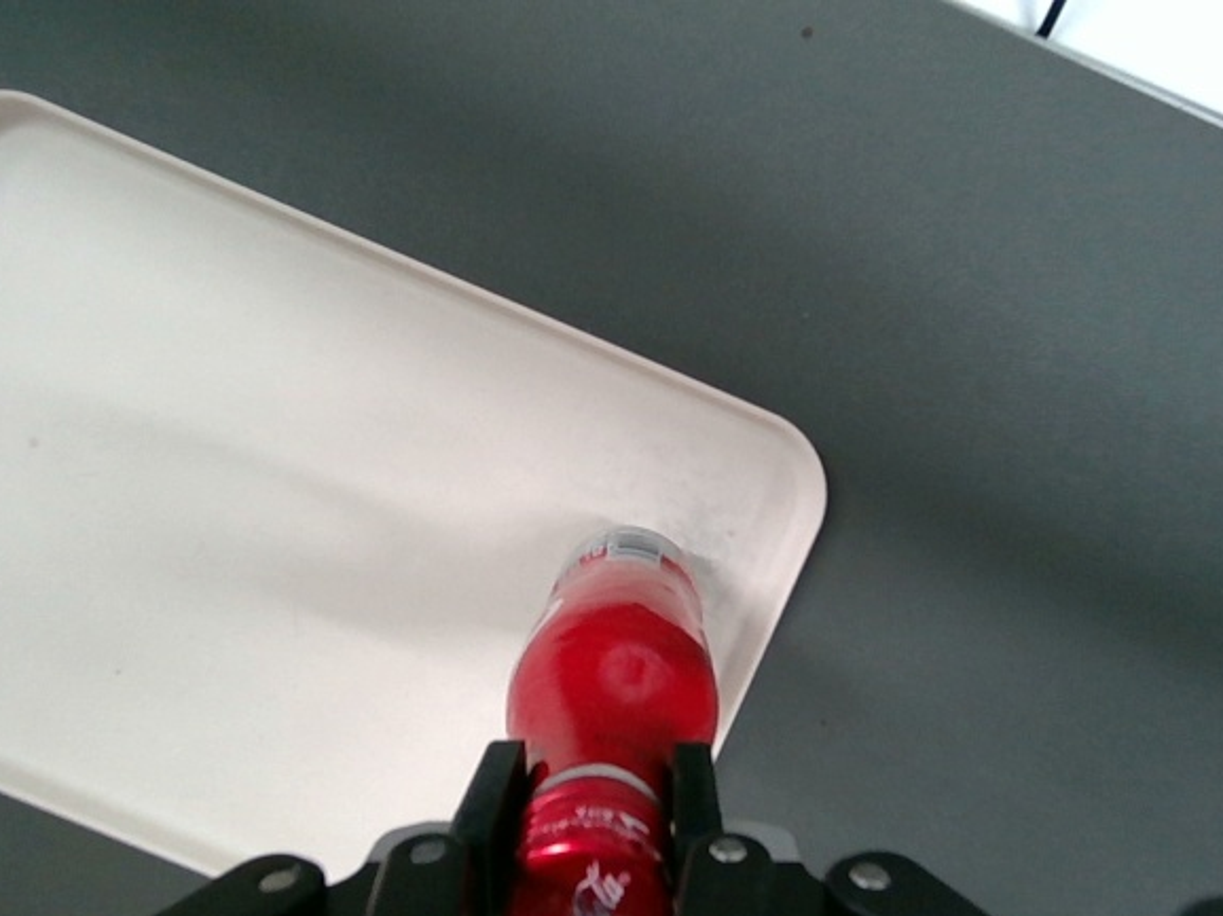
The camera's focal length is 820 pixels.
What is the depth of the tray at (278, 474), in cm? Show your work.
Actual span ≈ 27.4 cm
Opposite edges: (155, 853), (409, 261)
Apparent span = √((409 - 155)² + (853 - 261)²) = 644 px
Distance from the camera = focal length · actual span / apparent span = 820 · 27.4 / 644 = 34.9 cm
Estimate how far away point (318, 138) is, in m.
0.325
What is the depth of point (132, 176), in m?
0.326
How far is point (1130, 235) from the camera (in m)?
0.329
